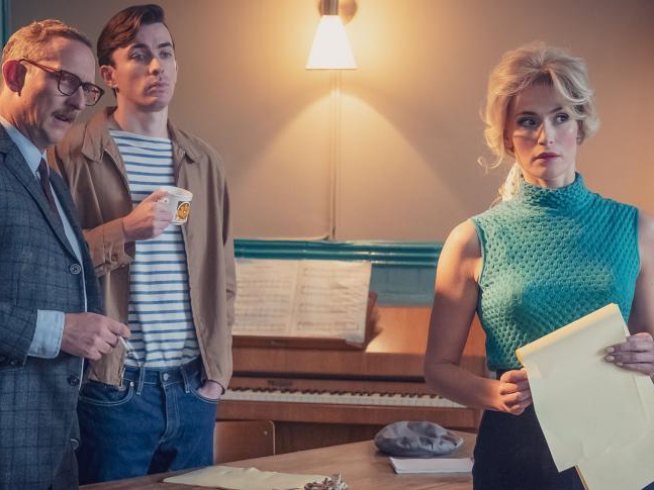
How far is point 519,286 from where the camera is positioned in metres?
1.61

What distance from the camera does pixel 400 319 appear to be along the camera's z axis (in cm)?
385

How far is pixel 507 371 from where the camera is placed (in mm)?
1593

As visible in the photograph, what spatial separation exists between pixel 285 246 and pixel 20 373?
267cm

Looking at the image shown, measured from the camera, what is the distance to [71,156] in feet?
7.85

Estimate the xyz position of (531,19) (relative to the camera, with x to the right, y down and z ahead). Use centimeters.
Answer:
(85, -94, 421)

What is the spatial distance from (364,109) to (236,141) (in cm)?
57

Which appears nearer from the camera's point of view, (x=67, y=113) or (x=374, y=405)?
(x=67, y=113)

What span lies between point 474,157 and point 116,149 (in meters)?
2.18

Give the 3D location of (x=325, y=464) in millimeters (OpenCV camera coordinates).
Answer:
(-2, 495, 2288)

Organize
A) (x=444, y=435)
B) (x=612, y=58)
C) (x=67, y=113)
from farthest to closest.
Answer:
(x=612, y=58)
(x=444, y=435)
(x=67, y=113)

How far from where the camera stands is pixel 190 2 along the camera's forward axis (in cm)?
436

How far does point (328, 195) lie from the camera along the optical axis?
4.35 meters

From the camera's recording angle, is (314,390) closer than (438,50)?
Yes

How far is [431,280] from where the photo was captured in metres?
4.30

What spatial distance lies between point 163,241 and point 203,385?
35 centimetres

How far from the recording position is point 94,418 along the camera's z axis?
2.28 meters

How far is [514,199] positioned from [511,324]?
25 centimetres

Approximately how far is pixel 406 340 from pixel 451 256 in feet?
6.64

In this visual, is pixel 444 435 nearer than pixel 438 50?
Yes

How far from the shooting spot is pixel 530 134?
1656 mm

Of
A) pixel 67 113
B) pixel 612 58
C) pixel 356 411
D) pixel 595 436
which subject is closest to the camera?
pixel 595 436

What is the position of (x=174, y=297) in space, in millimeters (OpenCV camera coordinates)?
(-357, 123, 2387)
